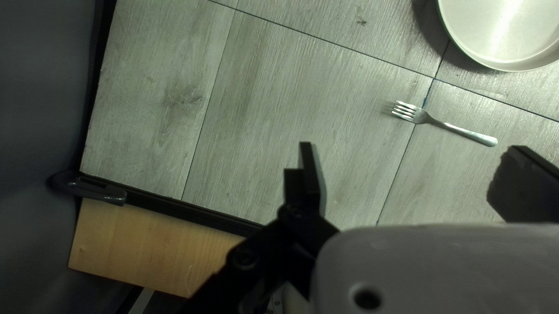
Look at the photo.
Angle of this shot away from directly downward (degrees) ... 11
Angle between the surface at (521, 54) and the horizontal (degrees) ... 2
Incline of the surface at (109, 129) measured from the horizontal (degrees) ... 0
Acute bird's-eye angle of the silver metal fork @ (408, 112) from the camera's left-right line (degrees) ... 21
